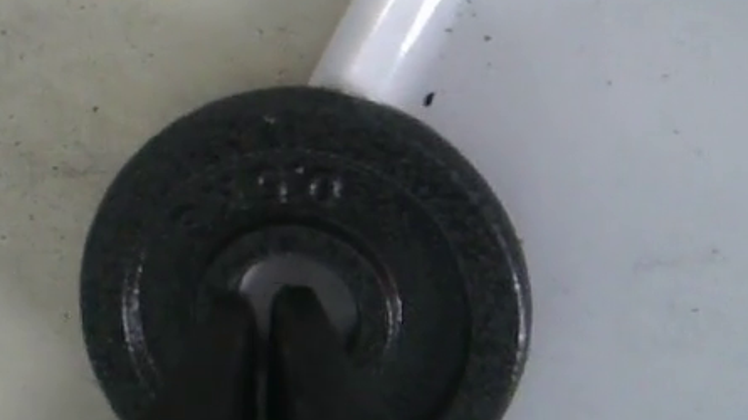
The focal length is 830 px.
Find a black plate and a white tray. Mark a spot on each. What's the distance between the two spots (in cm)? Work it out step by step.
Black plate: pixel (400, 215), depth: about 16.2 cm
White tray: pixel (669, 63), depth: about 16.2 cm
Offset across the image: about 6.0 cm
Depth offset = 16.2 - 16.2 = 0.0 cm
Distance = sqrt(offset across the image^2 + depth offset^2) = sqrt(6.0^2 + 0.0^2) = 6.0 cm
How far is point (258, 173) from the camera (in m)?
0.17
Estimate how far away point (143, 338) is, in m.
0.18
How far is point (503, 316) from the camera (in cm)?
15.9
